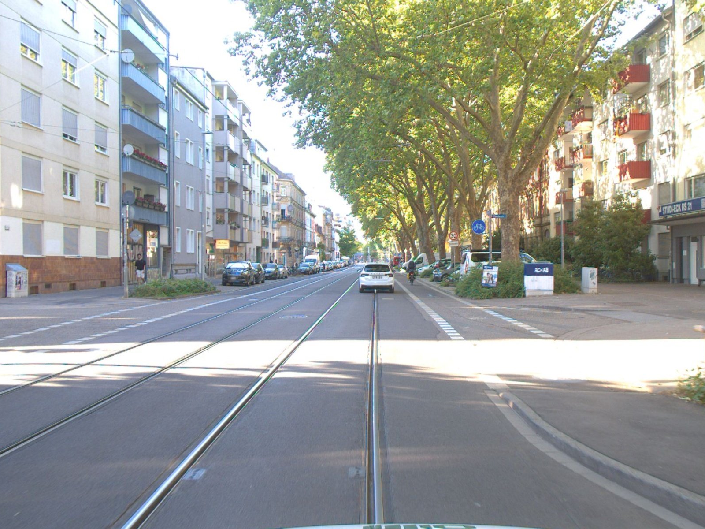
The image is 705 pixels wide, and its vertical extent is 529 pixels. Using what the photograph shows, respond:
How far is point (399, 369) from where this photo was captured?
396 inches

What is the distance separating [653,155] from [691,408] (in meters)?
38.8

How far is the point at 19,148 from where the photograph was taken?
30.8 m

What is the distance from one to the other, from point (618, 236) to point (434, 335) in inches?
1177

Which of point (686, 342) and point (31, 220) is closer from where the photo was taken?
point (686, 342)

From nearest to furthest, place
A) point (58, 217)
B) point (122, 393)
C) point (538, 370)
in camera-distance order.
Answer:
point (122, 393) → point (538, 370) → point (58, 217)

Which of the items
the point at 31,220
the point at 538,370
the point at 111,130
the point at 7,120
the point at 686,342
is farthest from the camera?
the point at 111,130

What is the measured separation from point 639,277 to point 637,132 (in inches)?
373

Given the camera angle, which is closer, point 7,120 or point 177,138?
point 7,120

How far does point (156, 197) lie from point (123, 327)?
112 feet

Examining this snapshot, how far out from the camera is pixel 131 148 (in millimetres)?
42949

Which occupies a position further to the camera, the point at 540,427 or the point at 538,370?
the point at 538,370

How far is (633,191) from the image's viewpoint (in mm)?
41293

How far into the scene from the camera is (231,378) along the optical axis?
31.3ft

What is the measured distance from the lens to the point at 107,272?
40699mm

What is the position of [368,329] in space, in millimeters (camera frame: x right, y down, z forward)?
(352, 1391, 16091)

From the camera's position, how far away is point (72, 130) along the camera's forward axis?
119 feet

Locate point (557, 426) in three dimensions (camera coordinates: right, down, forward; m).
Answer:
(1.88, 1.41, 6.46)

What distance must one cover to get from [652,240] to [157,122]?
33897 millimetres

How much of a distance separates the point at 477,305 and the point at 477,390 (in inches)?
643

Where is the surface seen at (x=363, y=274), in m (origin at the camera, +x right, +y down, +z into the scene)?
(0.52, 0.44, 33.78)

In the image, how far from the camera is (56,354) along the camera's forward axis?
12.7 m

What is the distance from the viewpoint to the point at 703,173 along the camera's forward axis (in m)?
36.1
